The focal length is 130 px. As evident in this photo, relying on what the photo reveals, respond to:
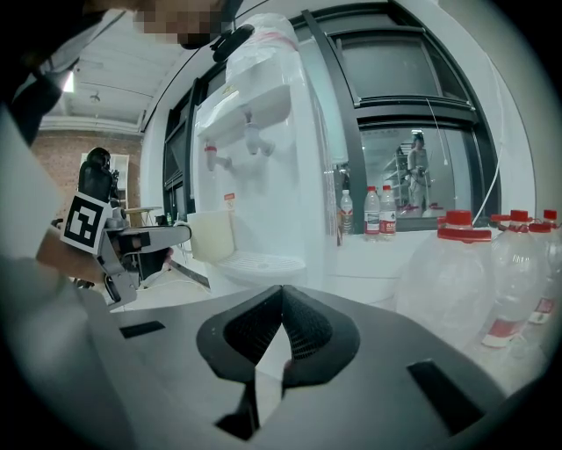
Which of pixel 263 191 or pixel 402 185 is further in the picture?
pixel 402 185

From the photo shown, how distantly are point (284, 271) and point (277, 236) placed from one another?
6.5 centimetres

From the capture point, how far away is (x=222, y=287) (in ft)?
0.90

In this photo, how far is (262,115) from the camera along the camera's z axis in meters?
0.21

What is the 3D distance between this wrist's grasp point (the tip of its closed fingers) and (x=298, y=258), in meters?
0.11

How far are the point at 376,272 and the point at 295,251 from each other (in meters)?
0.33

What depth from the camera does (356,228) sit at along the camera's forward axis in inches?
24.53

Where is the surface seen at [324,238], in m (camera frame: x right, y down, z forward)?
(0.056, 0.024, 0.175)

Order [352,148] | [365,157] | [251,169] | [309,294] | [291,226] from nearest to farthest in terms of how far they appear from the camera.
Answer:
[309,294], [291,226], [251,169], [352,148], [365,157]

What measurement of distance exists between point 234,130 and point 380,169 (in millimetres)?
795

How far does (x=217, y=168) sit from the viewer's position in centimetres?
28.3

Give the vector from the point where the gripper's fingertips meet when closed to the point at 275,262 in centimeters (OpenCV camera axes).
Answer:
(-0.6, 1.6, 10.9)

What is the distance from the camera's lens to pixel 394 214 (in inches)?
16.58

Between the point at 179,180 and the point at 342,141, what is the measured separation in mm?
1899

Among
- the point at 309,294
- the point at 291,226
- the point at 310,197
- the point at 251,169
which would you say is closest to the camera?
the point at 309,294

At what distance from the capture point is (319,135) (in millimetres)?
172

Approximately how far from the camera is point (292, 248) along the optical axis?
8.66 inches

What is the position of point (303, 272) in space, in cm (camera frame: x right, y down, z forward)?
(3.0, 7.5, 18.7)

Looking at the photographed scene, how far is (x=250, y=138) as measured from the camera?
0.18m

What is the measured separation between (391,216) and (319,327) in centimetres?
53.9

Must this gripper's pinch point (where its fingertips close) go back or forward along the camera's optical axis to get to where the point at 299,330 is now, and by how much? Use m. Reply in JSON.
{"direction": "back", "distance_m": 0.031}

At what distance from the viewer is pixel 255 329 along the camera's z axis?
0.228 feet

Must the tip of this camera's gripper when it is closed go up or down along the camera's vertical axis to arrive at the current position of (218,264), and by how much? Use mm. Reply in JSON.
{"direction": "down", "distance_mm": 28}

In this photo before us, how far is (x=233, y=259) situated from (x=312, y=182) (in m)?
0.20

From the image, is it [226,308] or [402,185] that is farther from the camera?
[402,185]

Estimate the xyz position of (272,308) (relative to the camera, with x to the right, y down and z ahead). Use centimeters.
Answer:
(-0.8, 6.4, 8.7)
